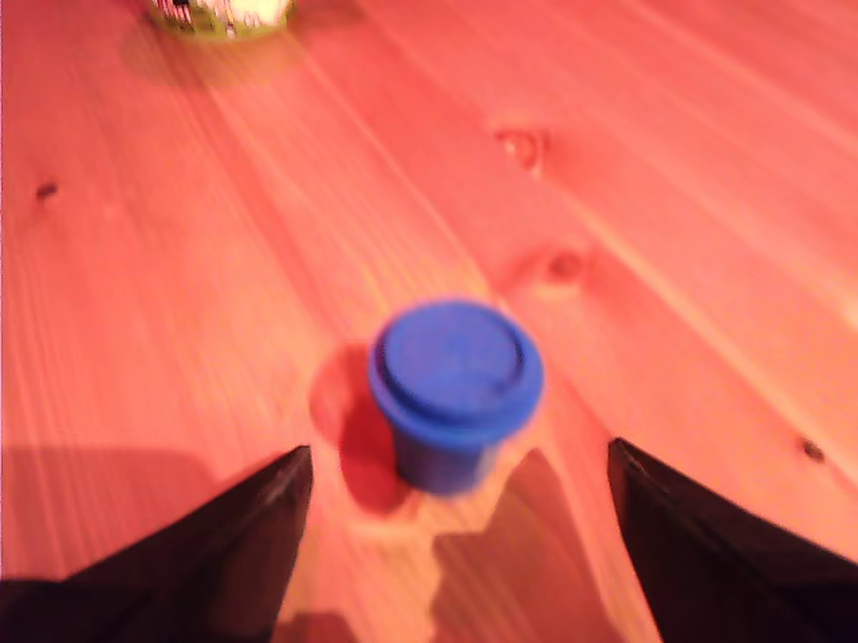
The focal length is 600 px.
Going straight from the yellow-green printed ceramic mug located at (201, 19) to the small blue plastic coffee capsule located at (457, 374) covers 24.6 cm.
